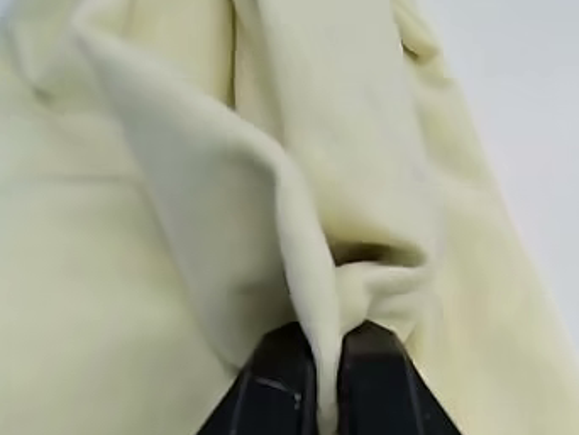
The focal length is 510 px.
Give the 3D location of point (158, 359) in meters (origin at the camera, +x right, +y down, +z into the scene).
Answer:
(-0.027, 0.030, 0.107)

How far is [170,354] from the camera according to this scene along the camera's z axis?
0.107 meters

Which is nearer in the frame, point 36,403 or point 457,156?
point 36,403

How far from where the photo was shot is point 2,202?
0.494 feet

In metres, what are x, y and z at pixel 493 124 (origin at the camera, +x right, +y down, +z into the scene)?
(0.063, -0.028, 0.160)

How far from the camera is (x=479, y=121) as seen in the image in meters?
0.162

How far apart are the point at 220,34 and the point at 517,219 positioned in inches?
3.45

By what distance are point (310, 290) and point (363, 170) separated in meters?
0.030

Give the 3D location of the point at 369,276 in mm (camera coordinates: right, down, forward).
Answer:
(15, 11, 93)

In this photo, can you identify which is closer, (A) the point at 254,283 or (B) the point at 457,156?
(A) the point at 254,283

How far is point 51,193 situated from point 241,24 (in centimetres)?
6.9

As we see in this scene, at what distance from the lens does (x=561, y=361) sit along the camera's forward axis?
0.104 m

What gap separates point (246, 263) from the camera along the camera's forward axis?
3.82 inches

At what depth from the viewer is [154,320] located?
0.112 m

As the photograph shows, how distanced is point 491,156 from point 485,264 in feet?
0.162

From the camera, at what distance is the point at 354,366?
7.0cm

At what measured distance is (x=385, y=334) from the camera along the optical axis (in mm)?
81

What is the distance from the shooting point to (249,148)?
9.2 cm

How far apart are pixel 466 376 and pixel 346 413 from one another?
47 millimetres

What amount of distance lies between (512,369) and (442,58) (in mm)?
116
